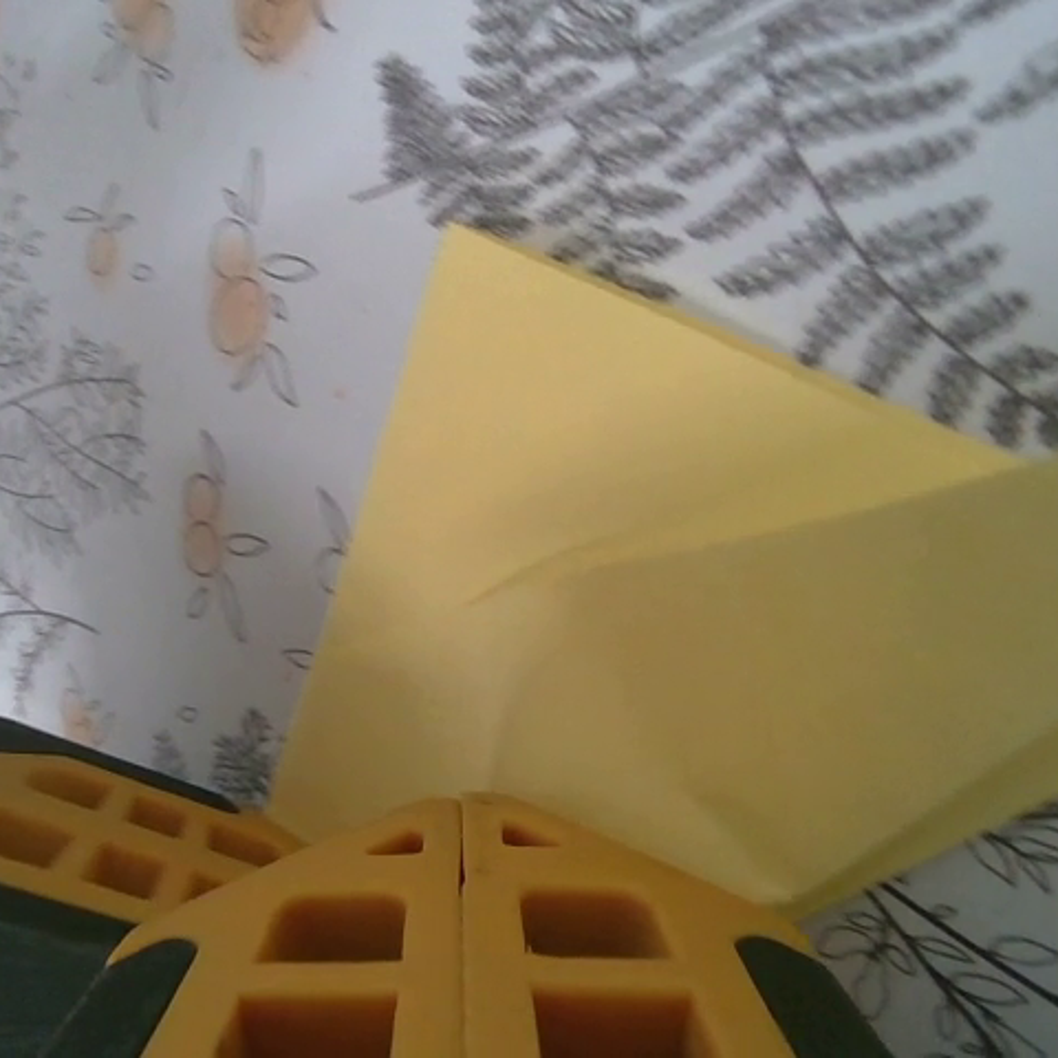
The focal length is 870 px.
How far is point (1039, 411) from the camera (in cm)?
6.5
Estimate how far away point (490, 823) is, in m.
0.08
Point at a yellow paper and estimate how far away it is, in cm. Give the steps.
Pixel: (616, 574)
Edge pixels: (357, 525), (1039, 738)
Apparent size = √((1039 - 357)² + (738 - 525)²) = 714 px
True size ≈ 7.5 cm
Distance from the camera = focal length × true size / apparent size = 870 × 7.5 / 714 = 9.1 cm
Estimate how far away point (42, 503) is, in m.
0.17
